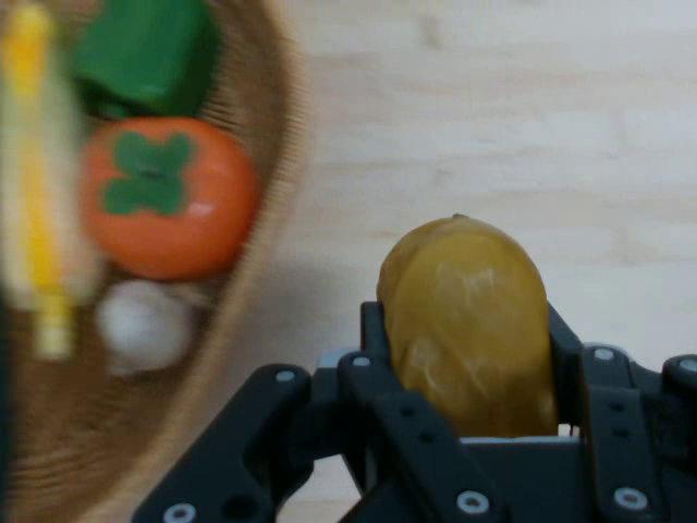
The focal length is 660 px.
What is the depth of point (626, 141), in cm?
40.1
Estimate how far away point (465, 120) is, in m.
0.407
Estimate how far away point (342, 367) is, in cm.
14.7
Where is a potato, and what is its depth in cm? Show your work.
Position in the image: (463, 296)
Endpoints: (388, 335), (548, 320)
Span in the image = √((548 − 388)² + (335 − 320)²) = 161 px
Physical span ≈ 4.0 cm
Distance = focal length × physical span ÷ span in the image = 660 × 4.0 ÷ 161 = 16.4 cm
